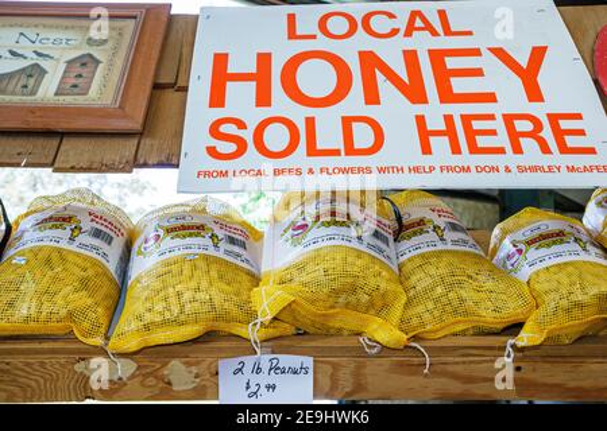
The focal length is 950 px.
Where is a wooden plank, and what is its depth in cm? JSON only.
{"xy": [96, 154], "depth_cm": 168.0}
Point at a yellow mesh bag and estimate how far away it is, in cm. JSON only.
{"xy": [189, 278], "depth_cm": 167.4}
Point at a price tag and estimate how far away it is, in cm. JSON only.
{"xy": [266, 380], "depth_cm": 161.4}
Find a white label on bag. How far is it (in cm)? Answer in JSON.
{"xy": [328, 233], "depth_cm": 172.6}
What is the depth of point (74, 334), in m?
1.650
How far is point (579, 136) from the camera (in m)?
1.644
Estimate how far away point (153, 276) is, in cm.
168.9
